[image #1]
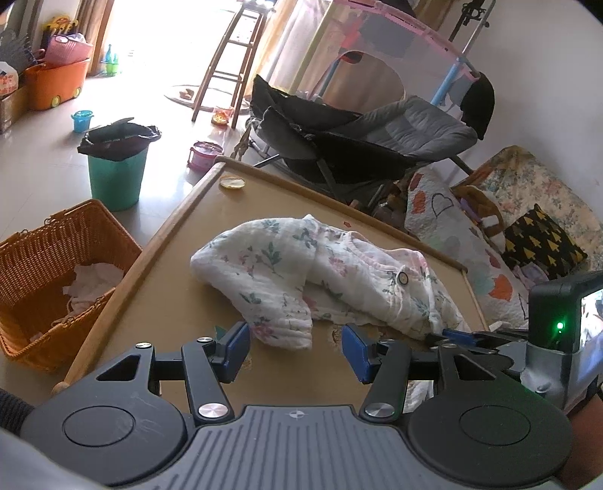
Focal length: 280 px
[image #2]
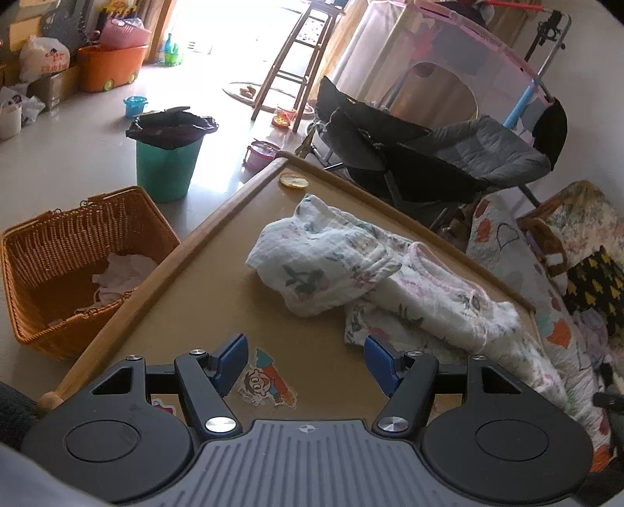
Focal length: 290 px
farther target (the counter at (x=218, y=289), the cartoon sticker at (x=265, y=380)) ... counter
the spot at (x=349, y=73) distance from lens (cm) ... 158.0
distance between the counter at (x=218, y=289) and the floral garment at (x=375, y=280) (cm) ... 11.3
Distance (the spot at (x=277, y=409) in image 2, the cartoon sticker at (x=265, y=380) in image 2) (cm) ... 1.9
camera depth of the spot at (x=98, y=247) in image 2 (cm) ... 59.4
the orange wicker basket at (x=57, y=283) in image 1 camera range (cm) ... 55.2
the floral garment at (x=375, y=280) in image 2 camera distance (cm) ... 21.4
